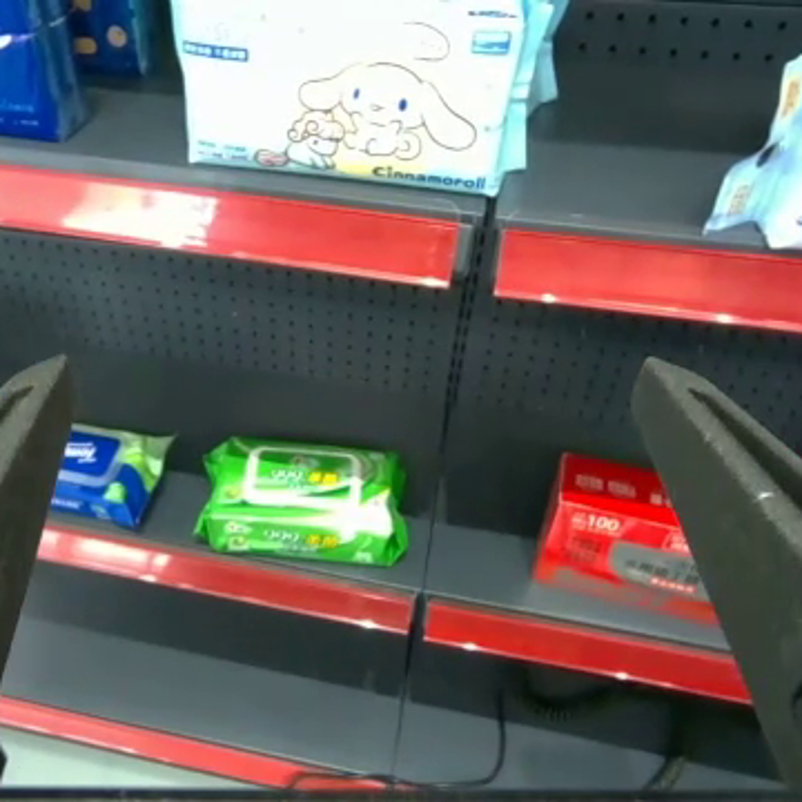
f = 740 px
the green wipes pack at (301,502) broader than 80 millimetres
Yes.
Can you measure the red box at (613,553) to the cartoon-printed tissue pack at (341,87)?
~477 millimetres.
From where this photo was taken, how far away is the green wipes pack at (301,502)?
~705 millimetres.
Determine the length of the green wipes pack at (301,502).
~175 millimetres.
